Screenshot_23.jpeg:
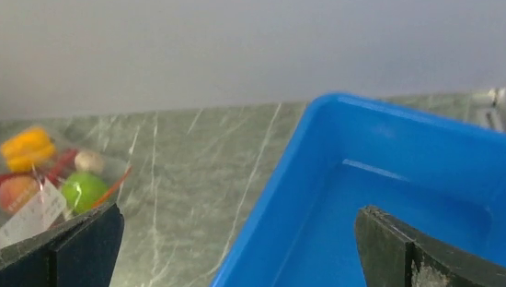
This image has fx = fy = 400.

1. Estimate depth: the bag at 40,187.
64.3 cm
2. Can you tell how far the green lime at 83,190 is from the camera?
63.6 cm
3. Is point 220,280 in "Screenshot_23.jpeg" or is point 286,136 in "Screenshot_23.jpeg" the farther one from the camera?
point 286,136 in "Screenshot_23.jpeg"
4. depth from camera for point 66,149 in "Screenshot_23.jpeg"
73.7 cm
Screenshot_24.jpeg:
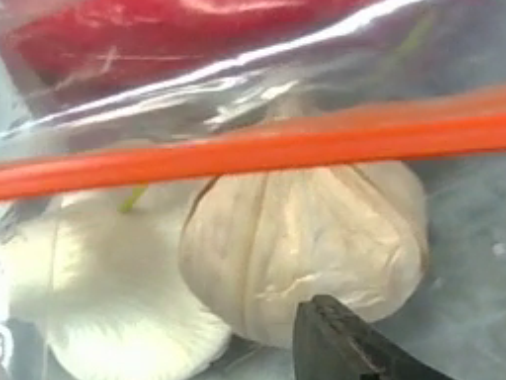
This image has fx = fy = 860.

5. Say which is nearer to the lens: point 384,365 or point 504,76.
point 384,365
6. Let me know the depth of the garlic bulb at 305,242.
17.6 cm
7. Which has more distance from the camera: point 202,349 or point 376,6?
point 202,349
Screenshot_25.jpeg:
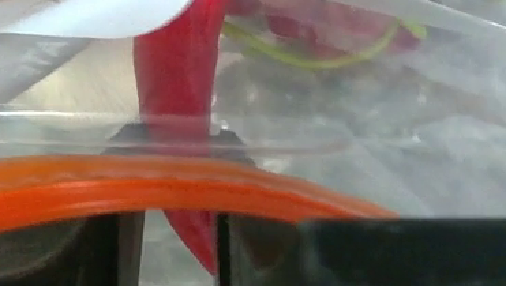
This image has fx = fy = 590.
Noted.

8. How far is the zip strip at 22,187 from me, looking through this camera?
8.3 cm
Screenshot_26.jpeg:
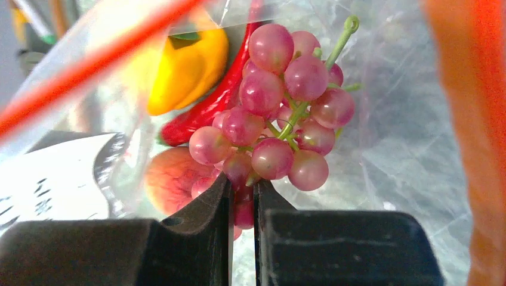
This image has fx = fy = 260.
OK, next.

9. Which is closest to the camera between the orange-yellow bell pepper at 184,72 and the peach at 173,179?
the orange-yellow bell pepper
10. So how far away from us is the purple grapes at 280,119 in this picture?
13.1 cm
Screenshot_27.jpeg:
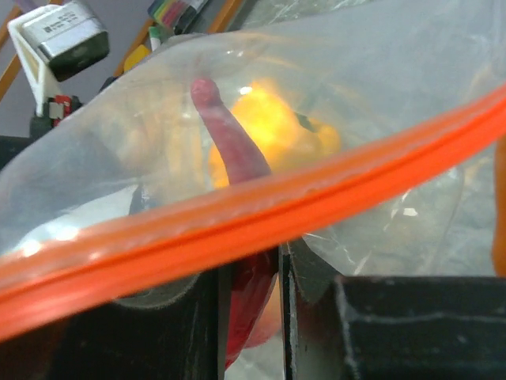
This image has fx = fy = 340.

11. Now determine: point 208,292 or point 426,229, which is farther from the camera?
point 426,229
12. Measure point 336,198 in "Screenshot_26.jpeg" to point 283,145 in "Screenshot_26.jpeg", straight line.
8.6 cm
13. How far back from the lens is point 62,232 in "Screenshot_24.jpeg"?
19.2 cm
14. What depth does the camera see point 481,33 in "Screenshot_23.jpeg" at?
59.2 cm
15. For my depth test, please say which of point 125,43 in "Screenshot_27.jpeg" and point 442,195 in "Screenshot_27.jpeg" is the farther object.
point 125,43 in "Screenshot_27.jpeg"
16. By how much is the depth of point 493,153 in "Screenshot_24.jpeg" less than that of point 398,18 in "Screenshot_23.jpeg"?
39.3 cm
